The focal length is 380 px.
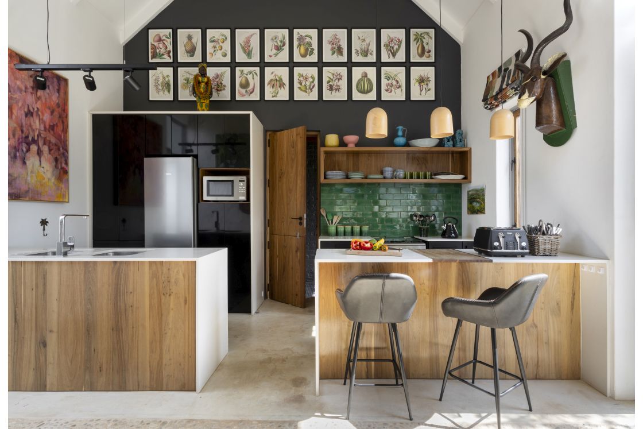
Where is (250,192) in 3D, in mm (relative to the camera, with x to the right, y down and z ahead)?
(-840, -263, 4426)

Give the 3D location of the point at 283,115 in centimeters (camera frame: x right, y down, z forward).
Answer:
(-52, -135, 511)

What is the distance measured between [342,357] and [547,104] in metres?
2.41

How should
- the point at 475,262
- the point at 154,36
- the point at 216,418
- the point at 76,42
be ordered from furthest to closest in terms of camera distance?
the point at 154,36
the point at 76,42
the point at 475,262
the point at 216,418

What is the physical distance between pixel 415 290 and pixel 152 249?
2.17 m

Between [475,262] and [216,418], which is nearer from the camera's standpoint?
[216,418]

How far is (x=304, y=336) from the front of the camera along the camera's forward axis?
11.8 feet

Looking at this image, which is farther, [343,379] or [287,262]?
[287,262]

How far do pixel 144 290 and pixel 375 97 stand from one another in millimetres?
3846

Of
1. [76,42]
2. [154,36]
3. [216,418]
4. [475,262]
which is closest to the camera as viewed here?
[216,418]

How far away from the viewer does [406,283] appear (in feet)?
6.70

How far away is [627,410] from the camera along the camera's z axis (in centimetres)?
221

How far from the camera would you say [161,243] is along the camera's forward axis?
4.33 meters

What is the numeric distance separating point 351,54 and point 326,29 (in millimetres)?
473

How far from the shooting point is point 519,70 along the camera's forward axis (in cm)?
302

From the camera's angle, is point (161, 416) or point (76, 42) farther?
point (76, 42)

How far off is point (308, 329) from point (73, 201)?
9.47ft

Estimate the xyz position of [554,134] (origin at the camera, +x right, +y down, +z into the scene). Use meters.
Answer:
(1.82, -0.62, 2.95)

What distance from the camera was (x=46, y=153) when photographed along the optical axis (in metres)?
3.62

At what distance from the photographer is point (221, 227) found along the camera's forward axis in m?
4.43

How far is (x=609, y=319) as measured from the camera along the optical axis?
2.37 m

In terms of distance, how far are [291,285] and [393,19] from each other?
12.5ft

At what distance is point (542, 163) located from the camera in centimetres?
318
